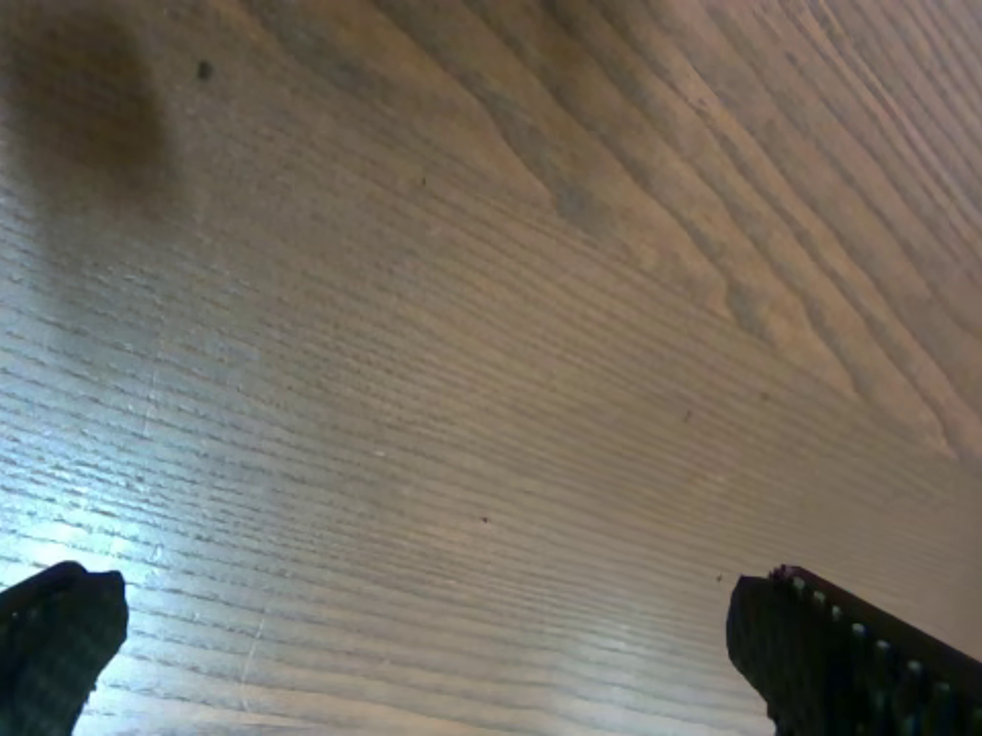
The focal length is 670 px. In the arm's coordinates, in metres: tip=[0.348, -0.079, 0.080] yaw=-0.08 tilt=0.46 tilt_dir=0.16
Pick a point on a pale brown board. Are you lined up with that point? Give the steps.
Pale brown board: at (447, 326)
Going straight down, the gripper lands at: (276, 389)
Gap right in the image ~ 0.048 m
Gap up in the image ~ 0.012 m
Image right, in the arm's axes = (cos(yaw), sin(yaw)) = (cos(-0.08), sin(-0.08)) = (0.997, -0.080)
Image up, in the arm's axes = (-sin(yaw), cos(yaw)) = (0.080, 0.997)
Move = gap right * image right + gap up * image up = 0.048 * (0.997, -0.080) + 0.012 * (0.080, 0.997) = (0.049, 0.008) m
Goal = tip + move = (0.348, -0.079) + (0.049, 0.008) = (0.397, -0.071) m
Distance to move = sqrt(0.049**2 + 0.008**2) = 0.050 m
Lined up (within 0.02 m)? 0.050 >= 0.02, so no
